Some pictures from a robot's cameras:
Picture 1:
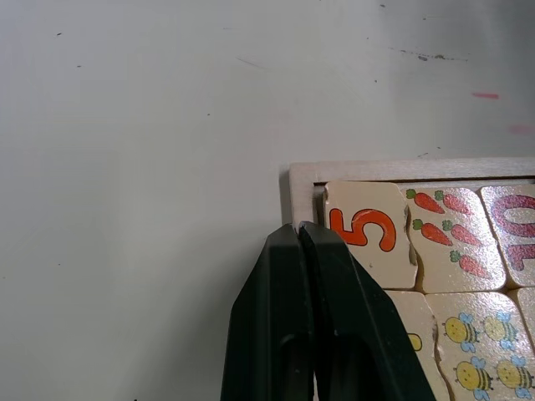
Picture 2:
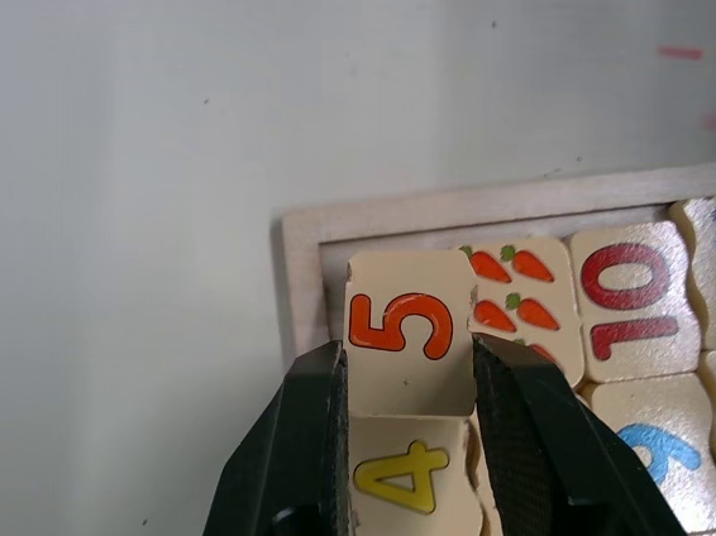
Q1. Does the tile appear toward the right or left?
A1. Right.

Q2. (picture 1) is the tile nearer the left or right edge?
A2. Right.

